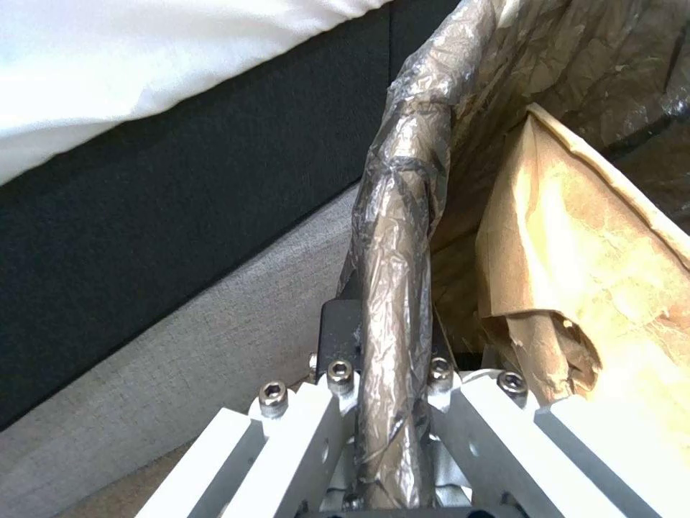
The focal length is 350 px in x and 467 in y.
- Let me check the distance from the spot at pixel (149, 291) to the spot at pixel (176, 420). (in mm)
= 158
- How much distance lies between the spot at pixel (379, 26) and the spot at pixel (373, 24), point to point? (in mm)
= 9
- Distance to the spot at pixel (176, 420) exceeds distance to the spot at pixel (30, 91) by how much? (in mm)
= 190
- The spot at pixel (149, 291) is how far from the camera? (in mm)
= 305
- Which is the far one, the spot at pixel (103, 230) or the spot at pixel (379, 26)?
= spot at pixel (379, 26)
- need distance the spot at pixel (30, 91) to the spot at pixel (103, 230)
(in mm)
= 80
